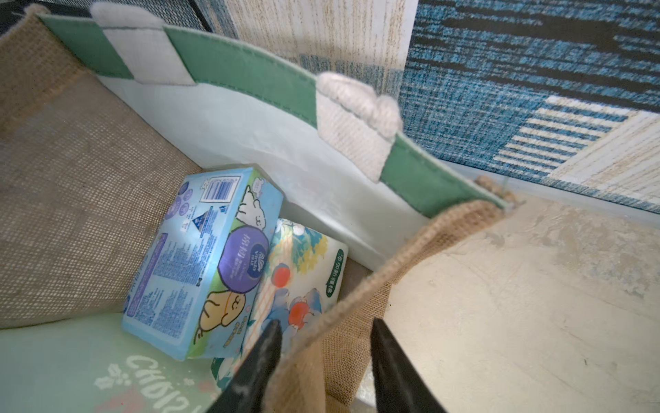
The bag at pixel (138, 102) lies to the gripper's left.
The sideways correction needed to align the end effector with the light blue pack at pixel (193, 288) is 10.3 centimetres left.
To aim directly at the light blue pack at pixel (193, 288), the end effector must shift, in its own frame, down.
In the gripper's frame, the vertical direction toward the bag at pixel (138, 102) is up.
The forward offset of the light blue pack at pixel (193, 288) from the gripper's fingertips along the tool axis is 6.9 centimetres.
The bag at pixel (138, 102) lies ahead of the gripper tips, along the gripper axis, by 11.6 centimetres.
